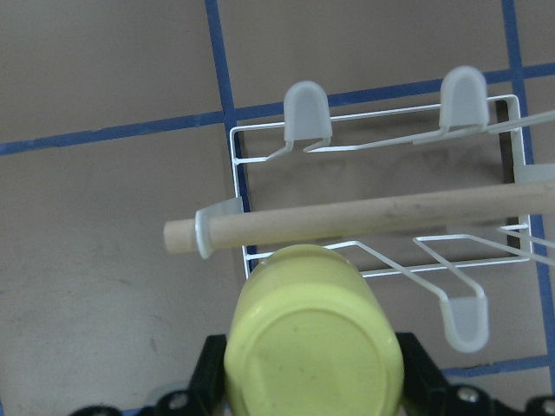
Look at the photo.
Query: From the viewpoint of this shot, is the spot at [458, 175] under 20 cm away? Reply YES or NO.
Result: NO.
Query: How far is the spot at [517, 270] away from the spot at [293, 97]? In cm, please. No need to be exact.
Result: 27 cm.
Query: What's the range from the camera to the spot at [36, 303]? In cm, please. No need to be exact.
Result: 34 cm.
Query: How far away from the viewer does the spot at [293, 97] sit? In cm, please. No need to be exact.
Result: 17 cm.
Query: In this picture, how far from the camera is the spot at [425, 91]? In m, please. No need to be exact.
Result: 0.33 m.
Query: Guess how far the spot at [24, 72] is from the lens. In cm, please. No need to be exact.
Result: 33 cm.
